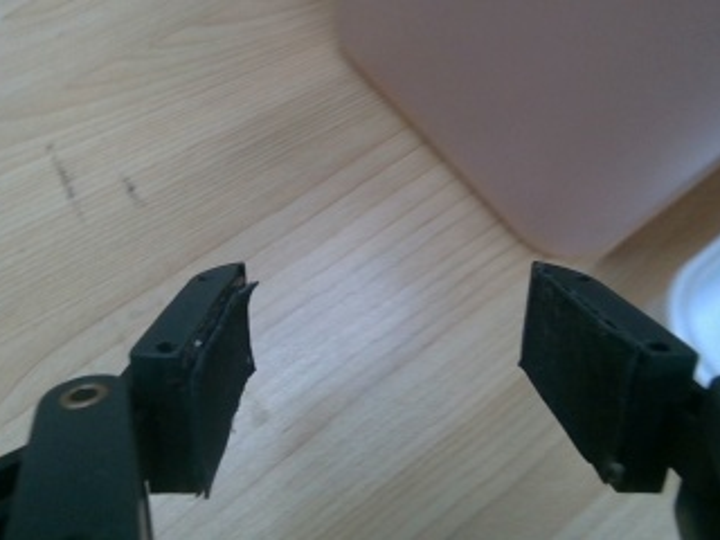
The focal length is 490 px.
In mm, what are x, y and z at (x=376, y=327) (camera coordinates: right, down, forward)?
(6, 20, 170)

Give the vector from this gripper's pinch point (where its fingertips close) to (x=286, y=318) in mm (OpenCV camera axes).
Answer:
(-30, 9, 56)

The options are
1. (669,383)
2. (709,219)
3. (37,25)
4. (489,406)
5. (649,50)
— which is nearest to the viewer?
(669,383)

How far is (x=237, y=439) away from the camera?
0.15 meters

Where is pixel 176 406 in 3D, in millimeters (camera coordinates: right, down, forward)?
(-27, 20, 70)

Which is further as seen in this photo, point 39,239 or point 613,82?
point 39,239

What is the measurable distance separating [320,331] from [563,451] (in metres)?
0.09

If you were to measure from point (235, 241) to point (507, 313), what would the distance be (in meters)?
0.10

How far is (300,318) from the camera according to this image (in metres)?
0.17

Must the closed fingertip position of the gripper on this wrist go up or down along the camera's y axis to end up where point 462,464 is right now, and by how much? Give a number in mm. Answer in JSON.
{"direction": "down", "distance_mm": 54}

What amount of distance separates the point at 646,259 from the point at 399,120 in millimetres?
108

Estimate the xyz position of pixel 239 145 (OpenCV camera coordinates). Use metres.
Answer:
(-0.049, -0.051, 0.197)

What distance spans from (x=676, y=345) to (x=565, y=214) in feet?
0.32

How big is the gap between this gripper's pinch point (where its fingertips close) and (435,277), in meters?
0.07

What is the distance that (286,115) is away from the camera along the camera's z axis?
20.3cm

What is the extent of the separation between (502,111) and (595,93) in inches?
1.30

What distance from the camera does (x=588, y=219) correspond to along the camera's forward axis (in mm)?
160

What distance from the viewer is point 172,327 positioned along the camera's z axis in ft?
0.25

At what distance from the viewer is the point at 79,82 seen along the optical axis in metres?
0.21

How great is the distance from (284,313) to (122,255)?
6.5 cm

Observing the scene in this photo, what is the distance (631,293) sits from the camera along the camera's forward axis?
178 mm

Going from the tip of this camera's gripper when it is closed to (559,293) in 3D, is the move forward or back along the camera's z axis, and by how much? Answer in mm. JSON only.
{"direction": "back", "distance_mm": 22}

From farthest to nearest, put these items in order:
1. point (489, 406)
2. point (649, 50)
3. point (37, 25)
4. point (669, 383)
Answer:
point (37, 25), point (489, 406), point (649, 50), point (669, 383)

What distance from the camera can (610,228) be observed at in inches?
6.37

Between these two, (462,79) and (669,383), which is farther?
(462,79)

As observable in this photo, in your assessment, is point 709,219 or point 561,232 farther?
point 709,219

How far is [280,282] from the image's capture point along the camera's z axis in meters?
0.17
